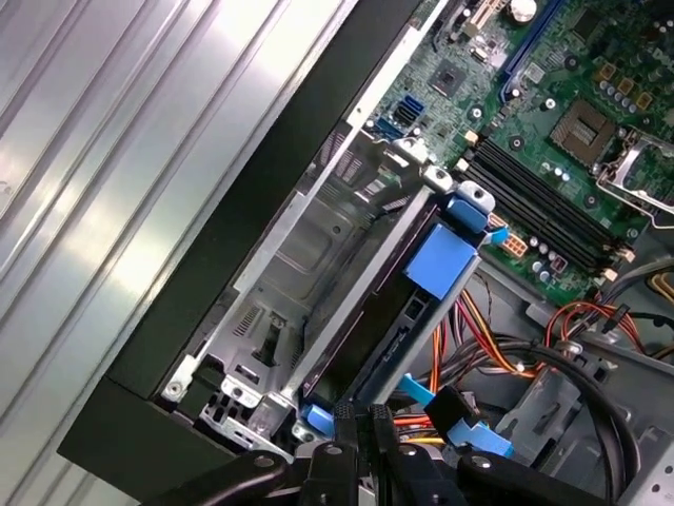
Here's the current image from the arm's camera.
> Is the disk located at x=384, y=316 further back in the scene than the surface at x=611, y=325? Answer yes or no.
No.
> Which one is farther, camera-wise: the surface at x=363, y=109 or the surface at x=569, y=156?
surface at x=569, y=156
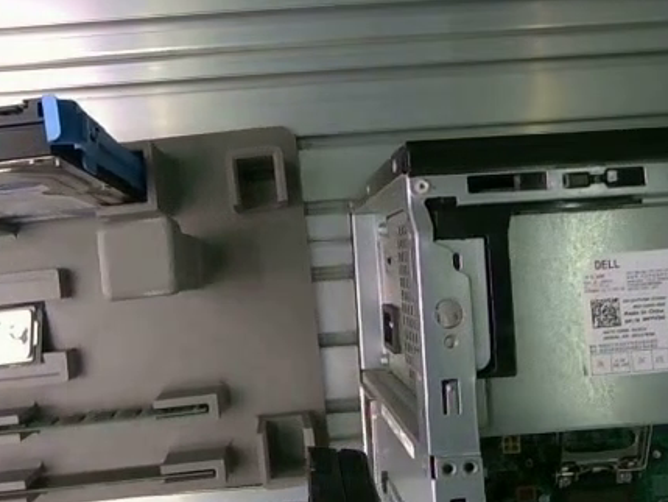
> Is the surface at x=125, y=295 further back in the scene than the surface at x=302, y=348? Answer yes or no.
No.
> Which one is farther, camera-wise: the surface at x=253, y=279 or the surface at x=598, y=296?
surface at x=253, y=279
